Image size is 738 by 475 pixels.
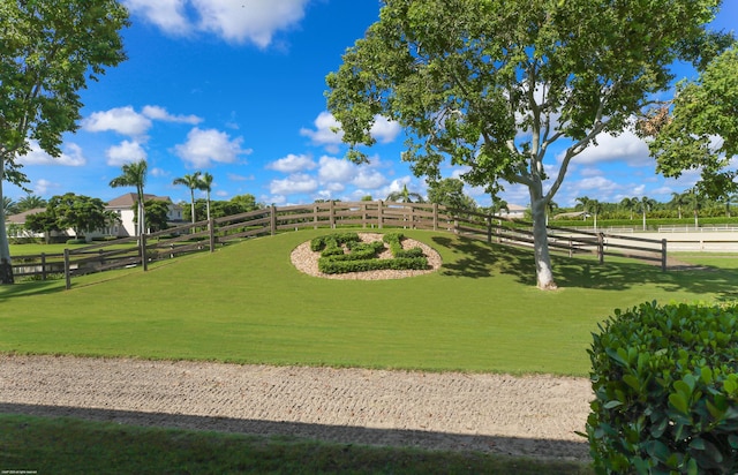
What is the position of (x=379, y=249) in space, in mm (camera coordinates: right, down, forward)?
(486, 538, 17219)

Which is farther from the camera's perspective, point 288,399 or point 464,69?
point 464,69

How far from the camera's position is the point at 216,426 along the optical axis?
4.49 meters

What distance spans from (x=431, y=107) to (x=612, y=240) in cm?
3042

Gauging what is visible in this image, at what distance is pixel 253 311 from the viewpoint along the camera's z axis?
37.3 ft

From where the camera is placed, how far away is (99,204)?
62.1 m

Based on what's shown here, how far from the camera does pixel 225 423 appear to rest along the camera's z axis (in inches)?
180

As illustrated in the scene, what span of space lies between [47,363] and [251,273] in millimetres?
8734

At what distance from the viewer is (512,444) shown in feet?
13.4

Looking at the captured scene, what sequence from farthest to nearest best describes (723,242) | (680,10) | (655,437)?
(723,242) → (680,10) → (655,437)

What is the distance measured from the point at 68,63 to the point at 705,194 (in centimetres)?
2328

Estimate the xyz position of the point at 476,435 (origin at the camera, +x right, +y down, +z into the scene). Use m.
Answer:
(1.20, 2.20, 4.32)

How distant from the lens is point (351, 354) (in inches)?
280

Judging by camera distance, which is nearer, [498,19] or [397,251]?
[498,19]

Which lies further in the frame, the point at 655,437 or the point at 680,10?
the point at 680,10

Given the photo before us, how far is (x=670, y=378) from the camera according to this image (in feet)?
5.98

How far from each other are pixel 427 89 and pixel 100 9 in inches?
576

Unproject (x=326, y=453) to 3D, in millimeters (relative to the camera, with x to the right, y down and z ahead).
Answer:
(-392, 2013, 3611)

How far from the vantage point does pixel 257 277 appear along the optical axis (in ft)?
49.8

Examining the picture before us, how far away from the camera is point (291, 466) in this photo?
11.0ft

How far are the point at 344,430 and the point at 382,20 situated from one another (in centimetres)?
1400

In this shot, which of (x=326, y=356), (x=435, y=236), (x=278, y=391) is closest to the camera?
(x=278, y=391)

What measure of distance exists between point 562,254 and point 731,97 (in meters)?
11.4
